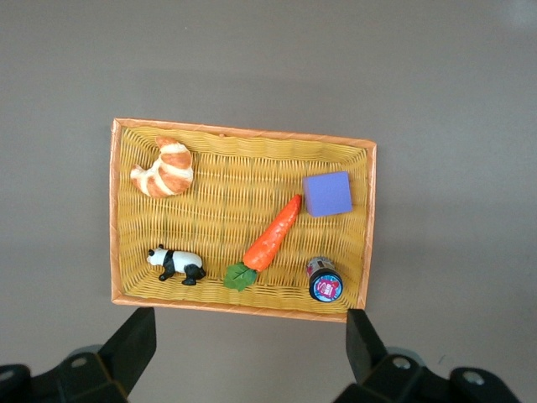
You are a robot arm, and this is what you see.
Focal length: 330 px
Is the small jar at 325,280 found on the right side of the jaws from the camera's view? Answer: yes
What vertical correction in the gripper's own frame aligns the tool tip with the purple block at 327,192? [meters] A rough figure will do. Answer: up by 0.05
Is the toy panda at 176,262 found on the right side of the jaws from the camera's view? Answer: no
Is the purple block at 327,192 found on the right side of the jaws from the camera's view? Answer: yes
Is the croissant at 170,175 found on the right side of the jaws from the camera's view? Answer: no
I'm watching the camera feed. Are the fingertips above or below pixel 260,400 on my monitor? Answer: above
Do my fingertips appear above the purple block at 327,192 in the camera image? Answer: no
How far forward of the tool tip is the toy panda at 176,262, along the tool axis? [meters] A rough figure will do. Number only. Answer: 0.36
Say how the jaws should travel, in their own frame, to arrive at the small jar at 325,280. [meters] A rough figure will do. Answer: right by 0.09, down by 0.07, forward by 0.30
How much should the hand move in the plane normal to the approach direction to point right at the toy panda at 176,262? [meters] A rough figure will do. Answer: left by 0.14, down by 0.06
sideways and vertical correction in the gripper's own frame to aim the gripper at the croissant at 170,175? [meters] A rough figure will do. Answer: left by 0.14, up by 0.08
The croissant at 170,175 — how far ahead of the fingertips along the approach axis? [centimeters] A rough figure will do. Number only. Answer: 34
